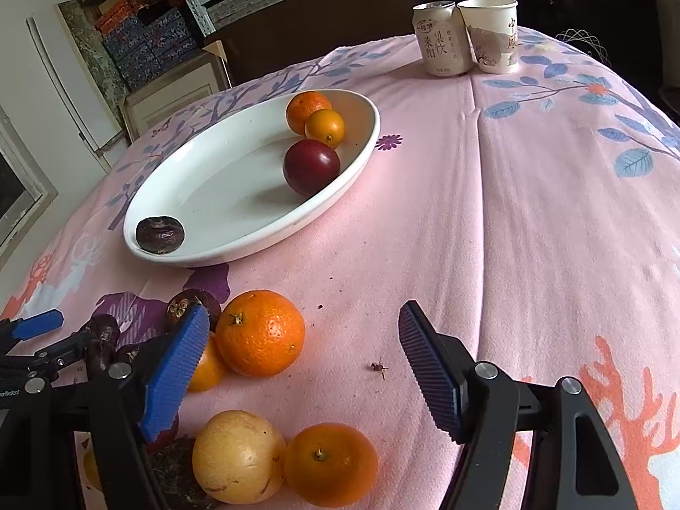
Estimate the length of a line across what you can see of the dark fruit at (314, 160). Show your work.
True size ≈ 4.0 cm
Edge pixels: (288, 184), (329, 147)
Size in the image = √((329 - 288)² + (184 - 147)²) = 55 px
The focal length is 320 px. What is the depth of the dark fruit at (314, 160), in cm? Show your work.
Depth = focal length × true size / size in the image = 320 × 4.0 / 55 = 23.3 cm
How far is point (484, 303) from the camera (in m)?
0.134
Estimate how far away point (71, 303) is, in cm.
28.3
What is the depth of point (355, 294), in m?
0.172
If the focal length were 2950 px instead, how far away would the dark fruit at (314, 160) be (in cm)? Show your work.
Depth = focal length × true size / size in the image = 2950 × 4.0 / 55 = 214.5 cm
